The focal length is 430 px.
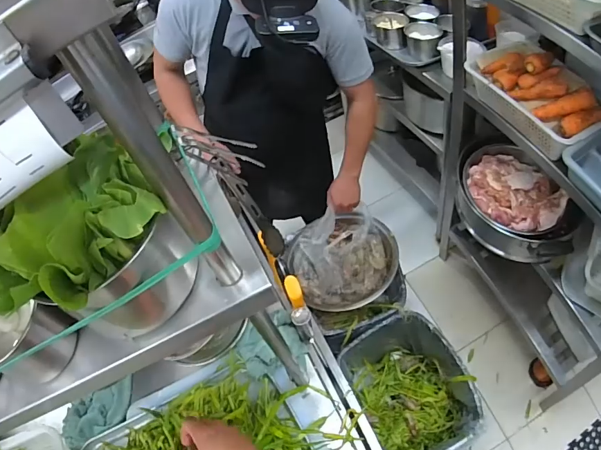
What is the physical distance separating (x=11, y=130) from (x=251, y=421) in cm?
63.5

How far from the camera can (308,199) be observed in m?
1.514

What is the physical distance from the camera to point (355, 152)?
1.153 meters

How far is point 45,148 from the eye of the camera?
8.69 inches

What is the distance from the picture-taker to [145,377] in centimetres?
81.1

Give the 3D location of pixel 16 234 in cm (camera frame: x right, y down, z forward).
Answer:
(-22.0, 0.2, 28.0)

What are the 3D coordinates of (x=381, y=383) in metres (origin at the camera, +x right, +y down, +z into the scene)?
(0.256, 0.464, 1.200)

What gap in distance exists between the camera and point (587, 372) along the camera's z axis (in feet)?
3.274

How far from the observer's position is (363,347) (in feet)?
4.017

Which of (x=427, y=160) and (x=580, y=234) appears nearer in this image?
(x=580, y=234)

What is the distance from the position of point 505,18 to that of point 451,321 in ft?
3.710

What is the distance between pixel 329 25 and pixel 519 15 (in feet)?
1.640

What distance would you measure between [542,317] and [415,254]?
2.175ft

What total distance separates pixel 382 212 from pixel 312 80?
1021 mm

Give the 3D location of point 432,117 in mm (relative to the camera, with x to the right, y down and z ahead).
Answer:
(477, -387, 1442)

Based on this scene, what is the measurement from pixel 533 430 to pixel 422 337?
2.298ft

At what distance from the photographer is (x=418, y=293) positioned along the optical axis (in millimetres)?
1710

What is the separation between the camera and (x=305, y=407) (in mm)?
738

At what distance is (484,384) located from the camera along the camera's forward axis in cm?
142.9
